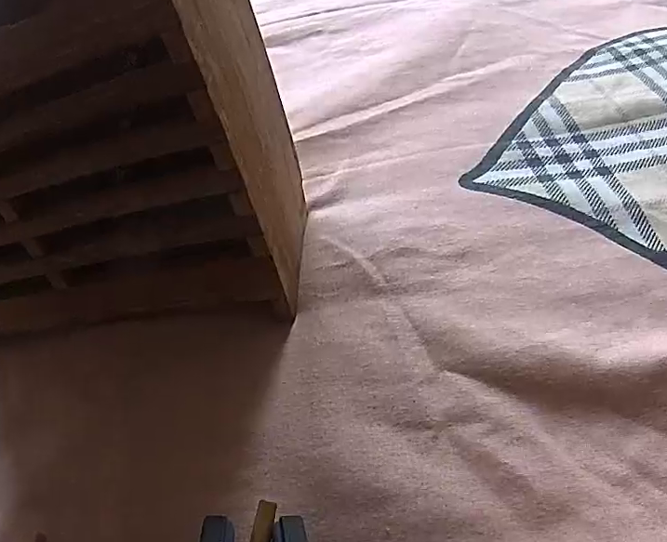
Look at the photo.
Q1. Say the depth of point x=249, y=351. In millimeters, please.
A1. It's 172mm away.

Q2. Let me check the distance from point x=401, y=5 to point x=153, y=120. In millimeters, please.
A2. ~285mm

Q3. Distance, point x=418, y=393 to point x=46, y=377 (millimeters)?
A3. roughly 128mm

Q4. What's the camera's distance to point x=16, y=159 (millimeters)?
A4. Roughly 139mm from the viewpoint.

